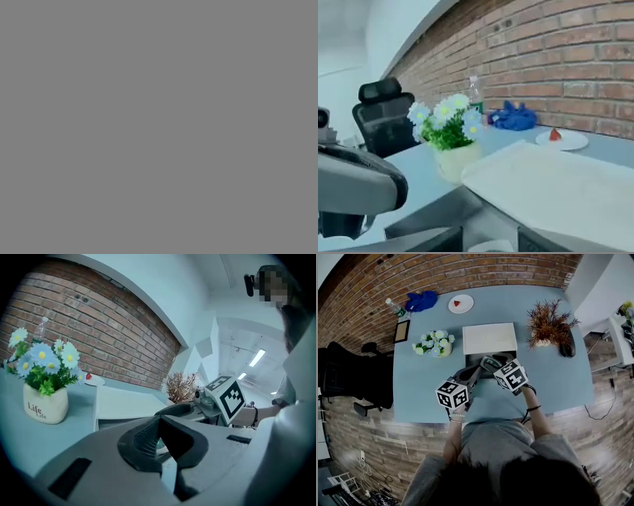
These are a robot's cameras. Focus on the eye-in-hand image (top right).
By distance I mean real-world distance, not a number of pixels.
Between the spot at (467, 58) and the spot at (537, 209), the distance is 91.6 cm.
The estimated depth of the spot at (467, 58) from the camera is 91.3 cm.
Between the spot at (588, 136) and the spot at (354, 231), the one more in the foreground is the spot at (354, 231).
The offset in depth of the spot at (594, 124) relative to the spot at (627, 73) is 11.1 cm.
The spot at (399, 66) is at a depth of 205.7 cm.
